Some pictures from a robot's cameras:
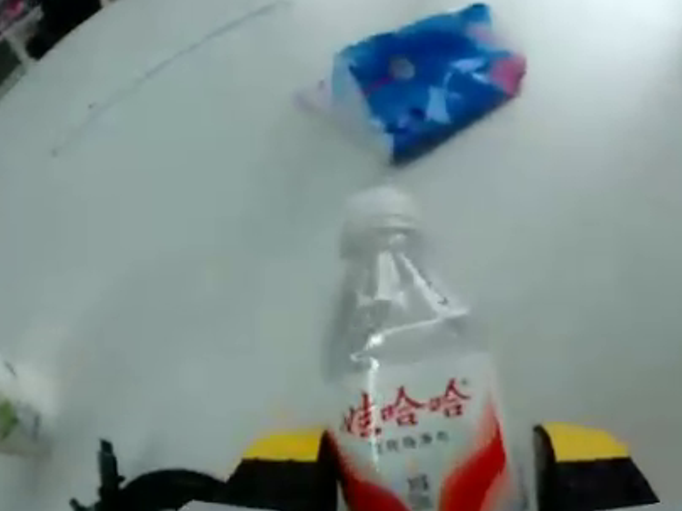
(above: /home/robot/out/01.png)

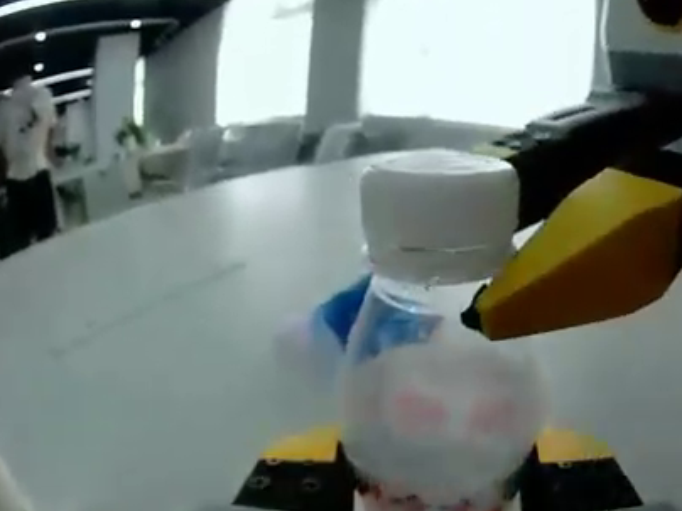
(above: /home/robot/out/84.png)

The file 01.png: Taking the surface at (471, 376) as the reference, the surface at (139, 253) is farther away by 9.9 centimetres.
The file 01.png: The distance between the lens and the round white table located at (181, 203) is 19.5 centimetres.
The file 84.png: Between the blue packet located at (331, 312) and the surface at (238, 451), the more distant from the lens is the blue packet located at (331, 312).
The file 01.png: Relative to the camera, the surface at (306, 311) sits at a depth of 15.5 centimetres.
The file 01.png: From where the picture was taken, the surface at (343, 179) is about 18.5 centimetres away.
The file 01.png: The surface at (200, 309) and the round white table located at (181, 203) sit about 6.9 centimetres from each other.
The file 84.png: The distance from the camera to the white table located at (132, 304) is 37.9 centimetres.
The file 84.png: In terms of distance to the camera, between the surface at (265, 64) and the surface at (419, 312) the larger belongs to the surface at (265, 64).
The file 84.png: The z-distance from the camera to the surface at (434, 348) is 7.2 centimetres.
